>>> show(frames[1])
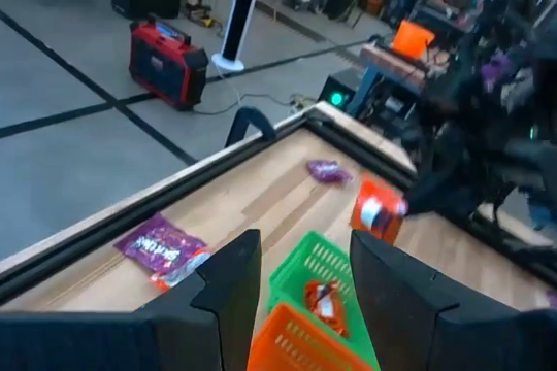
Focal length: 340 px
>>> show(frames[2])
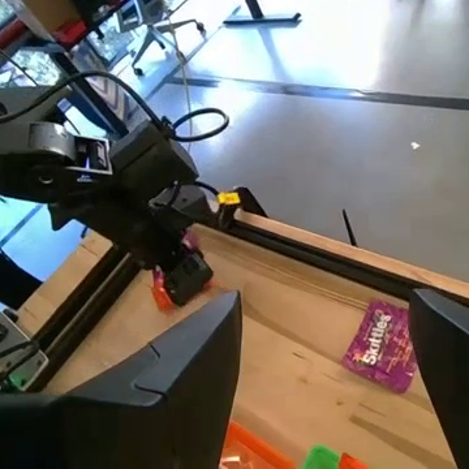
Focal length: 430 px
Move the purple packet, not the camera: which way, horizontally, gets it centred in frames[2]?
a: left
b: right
a

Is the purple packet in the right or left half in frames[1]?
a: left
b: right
a

